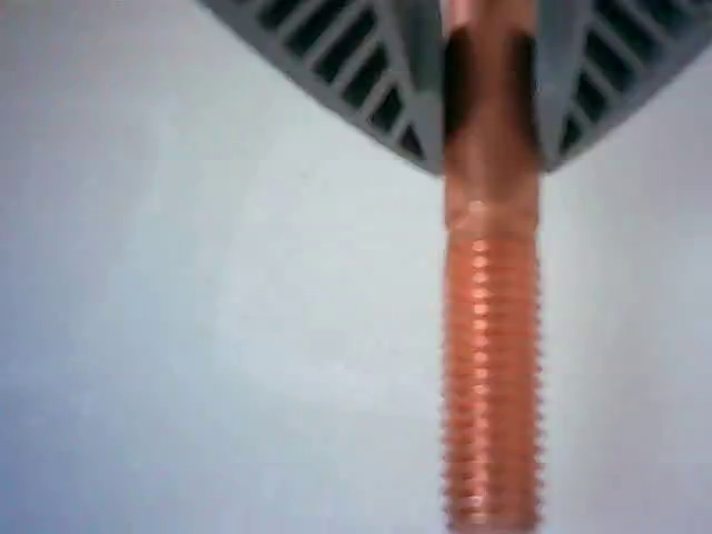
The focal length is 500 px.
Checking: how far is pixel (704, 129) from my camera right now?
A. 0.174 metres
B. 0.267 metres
A.
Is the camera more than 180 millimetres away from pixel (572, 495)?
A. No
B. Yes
B.
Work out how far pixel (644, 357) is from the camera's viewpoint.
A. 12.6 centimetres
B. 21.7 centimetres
B.
